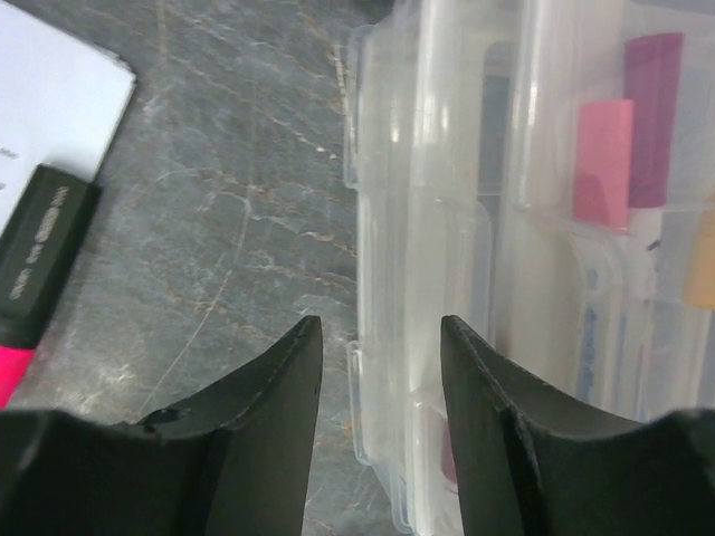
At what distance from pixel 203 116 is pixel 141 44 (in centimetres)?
3.7

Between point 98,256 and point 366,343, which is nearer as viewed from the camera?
point 98,256

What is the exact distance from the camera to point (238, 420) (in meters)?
0.072

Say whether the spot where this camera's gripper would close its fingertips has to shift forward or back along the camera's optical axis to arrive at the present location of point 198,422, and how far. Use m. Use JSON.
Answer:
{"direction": "back", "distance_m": 0.078}

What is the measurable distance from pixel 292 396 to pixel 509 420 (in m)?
0.043

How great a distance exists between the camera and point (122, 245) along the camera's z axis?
0.223 m

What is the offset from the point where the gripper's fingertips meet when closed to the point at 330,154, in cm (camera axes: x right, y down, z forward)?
(-2.1, -7.4, 9.4)

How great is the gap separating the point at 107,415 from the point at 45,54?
0.524ft

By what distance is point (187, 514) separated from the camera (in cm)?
5.6

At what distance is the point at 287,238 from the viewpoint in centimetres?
24.5

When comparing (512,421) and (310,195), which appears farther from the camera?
(310,195)

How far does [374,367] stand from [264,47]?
17.3 cm

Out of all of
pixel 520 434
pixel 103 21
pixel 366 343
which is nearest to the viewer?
pixel 520 434

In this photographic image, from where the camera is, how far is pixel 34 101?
0.198 metres

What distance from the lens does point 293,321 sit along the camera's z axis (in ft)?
0.836

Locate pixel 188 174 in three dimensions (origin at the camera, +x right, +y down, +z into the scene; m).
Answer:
(-0.077, -0.043, 0.226)

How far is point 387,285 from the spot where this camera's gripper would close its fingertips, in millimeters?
114

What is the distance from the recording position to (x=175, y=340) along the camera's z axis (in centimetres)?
23.9

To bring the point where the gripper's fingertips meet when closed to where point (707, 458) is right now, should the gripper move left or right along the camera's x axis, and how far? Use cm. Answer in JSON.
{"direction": "right", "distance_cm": 1.6}

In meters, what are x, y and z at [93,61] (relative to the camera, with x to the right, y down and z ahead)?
(-0.106, -0.083, 0.200)

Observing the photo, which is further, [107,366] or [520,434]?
[107,366]

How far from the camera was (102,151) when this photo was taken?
210mm

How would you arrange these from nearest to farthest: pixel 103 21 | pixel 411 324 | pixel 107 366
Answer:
pixel 411 324
pixel 103 21
pixel 107 366

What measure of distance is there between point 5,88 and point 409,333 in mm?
182

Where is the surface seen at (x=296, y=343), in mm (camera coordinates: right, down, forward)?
(-14, 18, 117)

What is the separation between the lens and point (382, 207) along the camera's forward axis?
0.839 ft

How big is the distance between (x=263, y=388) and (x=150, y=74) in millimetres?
178
